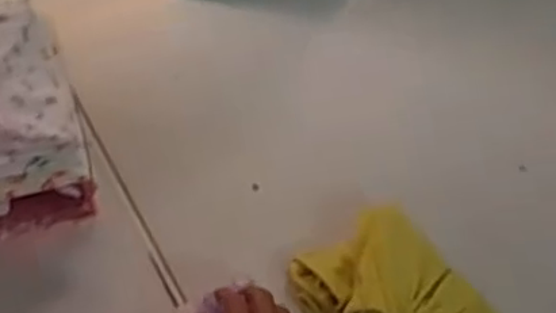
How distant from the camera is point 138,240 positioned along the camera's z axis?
73.8 cm

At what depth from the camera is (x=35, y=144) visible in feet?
2.052

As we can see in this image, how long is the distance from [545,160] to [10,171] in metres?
0.533

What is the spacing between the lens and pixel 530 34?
2.916 feet

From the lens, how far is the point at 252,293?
0.635 m

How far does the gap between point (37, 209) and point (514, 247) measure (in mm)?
473

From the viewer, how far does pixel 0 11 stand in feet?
2.183

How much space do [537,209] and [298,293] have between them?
0.271 m

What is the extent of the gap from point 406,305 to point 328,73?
32.6 cm

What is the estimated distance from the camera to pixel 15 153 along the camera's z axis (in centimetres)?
62.7

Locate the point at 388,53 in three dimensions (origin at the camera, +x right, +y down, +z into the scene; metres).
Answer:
(0.127, -0.119, 0.890)

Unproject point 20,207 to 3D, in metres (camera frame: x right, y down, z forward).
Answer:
(-0.228, 0.045, 0.677)

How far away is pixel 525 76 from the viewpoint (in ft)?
2.821

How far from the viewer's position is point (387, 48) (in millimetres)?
889

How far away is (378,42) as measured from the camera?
89.3cm

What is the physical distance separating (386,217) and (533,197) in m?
0.186

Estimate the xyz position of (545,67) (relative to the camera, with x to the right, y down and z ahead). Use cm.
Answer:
(29.8, -10.0, 86.9)
